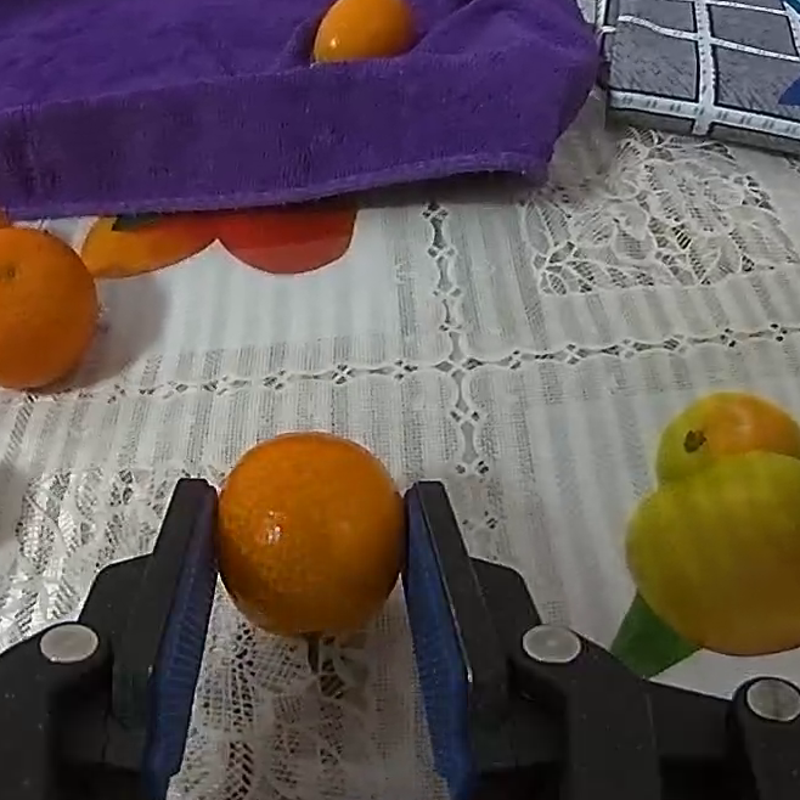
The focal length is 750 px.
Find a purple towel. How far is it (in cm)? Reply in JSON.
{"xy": [148, 26], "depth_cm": 33.1}
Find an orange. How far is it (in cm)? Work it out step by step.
Pixel: (310, 514)
Edge pixels: (310, 432), (310, 634)
Span in pixels = 634 − 432 = 202 px
Real span ≈ 3.1 cm
Distance from the camera = focal length × real span / span in pixels = 750 × 3.1 / 202 = 11.5 cm
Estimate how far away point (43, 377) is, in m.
0.174
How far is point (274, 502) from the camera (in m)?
0.107
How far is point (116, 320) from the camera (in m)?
0.196
